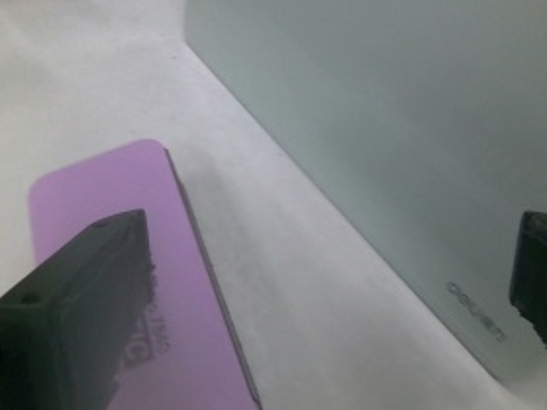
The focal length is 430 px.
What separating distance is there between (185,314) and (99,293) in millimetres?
50

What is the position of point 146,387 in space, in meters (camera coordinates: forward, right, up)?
(0.112, -0.033, -0.047)

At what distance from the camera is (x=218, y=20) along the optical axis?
0.638ft

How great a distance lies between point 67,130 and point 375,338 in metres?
0.165

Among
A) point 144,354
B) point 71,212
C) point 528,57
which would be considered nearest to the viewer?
point 528,57

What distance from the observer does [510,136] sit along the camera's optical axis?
0.339 feet

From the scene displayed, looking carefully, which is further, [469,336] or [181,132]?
[181,132]

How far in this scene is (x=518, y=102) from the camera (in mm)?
99

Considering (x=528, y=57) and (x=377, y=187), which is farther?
(x=377, y=187)

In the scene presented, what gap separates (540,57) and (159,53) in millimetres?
186

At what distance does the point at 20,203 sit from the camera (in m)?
0.184

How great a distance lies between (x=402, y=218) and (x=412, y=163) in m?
0.020

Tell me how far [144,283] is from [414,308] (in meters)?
0.093

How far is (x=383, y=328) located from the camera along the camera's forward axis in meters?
0.142

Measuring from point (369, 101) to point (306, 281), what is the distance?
6.6 cm

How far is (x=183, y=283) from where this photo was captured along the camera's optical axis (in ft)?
0.415

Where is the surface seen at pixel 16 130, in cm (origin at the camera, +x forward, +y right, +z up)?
(20.7, -12.2, 3.6)

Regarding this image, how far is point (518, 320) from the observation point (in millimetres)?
117

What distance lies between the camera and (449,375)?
0.132 m

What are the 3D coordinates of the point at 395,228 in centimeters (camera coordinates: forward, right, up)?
(14.5, 4.2, -0.8)

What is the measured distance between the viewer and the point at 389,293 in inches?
5.82

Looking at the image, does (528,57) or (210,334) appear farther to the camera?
(210,334)

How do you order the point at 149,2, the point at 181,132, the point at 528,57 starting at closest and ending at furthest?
the point at 528,57
the point at 181,132
the point at 149,2
